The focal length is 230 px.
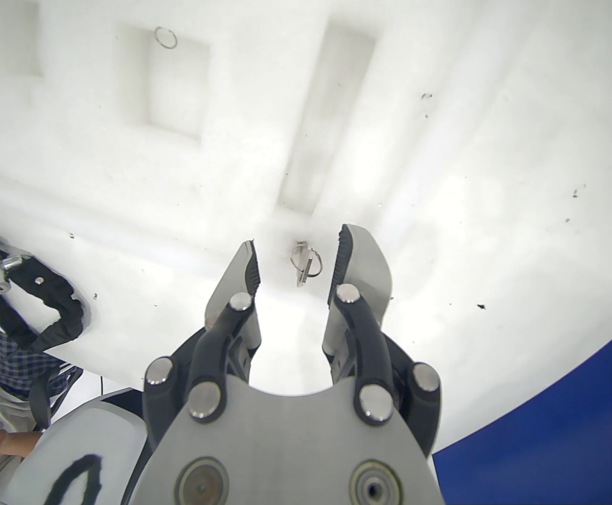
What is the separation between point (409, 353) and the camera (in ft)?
0.76

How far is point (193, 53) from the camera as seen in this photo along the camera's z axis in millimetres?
114

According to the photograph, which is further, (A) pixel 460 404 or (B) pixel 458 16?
(A) pixel 460 404

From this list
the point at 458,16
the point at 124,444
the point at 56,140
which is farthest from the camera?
the point at 124,444

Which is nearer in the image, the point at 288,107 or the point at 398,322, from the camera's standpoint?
the point at 288,107

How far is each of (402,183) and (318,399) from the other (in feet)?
0.40

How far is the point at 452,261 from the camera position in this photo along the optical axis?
174 millimetres

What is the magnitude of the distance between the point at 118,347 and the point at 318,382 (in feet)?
0.90

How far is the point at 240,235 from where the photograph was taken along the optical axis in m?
0.17

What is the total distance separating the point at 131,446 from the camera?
374 millimetres

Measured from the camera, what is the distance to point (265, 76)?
0.12m

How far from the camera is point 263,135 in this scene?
130 mm

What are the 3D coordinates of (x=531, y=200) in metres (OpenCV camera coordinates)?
(0.159, -0.028, 0.142)

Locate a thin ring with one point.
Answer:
(167, 37)

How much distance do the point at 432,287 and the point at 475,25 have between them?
172mm

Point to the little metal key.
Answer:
(300, 272)

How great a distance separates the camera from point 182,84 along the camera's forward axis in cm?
12.3

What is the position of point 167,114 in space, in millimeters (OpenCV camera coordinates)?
(-78, -76, 132)

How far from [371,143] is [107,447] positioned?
1.986 feet
